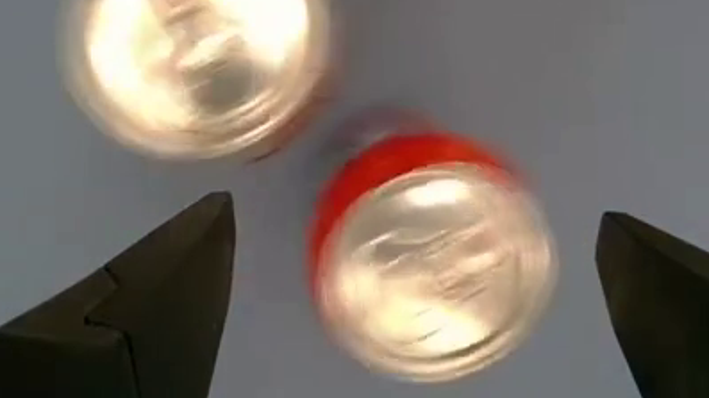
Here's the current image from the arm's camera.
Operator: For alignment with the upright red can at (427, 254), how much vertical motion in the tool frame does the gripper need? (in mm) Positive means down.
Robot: +22
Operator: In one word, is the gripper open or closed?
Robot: Open
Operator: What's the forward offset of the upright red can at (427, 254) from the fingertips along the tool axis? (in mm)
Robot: 29
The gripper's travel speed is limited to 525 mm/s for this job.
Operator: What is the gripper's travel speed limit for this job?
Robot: The travel speed limit is 525 mm/s.
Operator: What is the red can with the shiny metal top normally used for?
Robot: It is normally used to hold a drink.
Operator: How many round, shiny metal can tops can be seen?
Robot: There are two round, shiny metal can tops.
